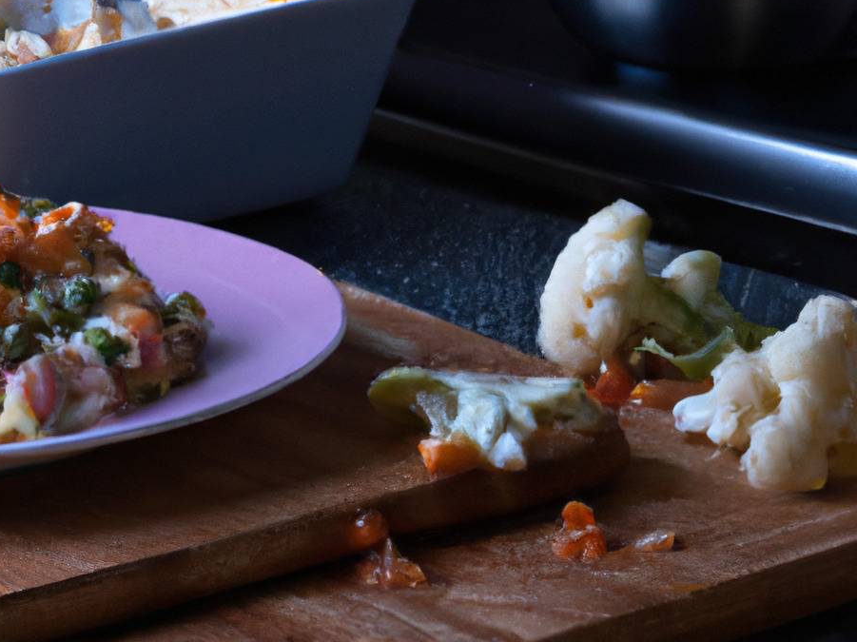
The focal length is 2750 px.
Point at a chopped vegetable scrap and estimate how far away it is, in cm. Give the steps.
Pixel: (482, 414)
Edges: (375, 406), (607, 420)
Size in pixels = sqrt((607 - 375)^2 + (420 - 406)^2) = 232 px
Real size ≈ 7.3 cm
Distance from the camera = focal length * real size / size in pixels = 2750 * 7.3 / 232 = 86.5 cm
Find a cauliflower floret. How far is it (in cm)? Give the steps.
Pixel: (636, 301)
Edges: (546, 281), (770, 333)
Size in pixels = sqrt((770 - 546)^2 + (333 - 281)^2) = 230 px
Real size ≈ 7.9 cm
Distance from the camera = focal length * real size / size in pixels = 2750 * 7.9 / 230 = 94.5 cm
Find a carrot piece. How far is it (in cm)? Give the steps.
Pixel: (448, 457)
Edges: (420, 455), (480, 459)
Size in pixels = sqrt((480 - 420)^2 + (459 - 455)^2) = 60 px
Real size ≈ 1.8 cm
Distance from the camera = focal length * real size / size in pixels = 2750 * 1.8 / 60 = 82.5 cm
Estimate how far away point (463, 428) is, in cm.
86.4
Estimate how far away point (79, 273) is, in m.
0.886
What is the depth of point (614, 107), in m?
1.181
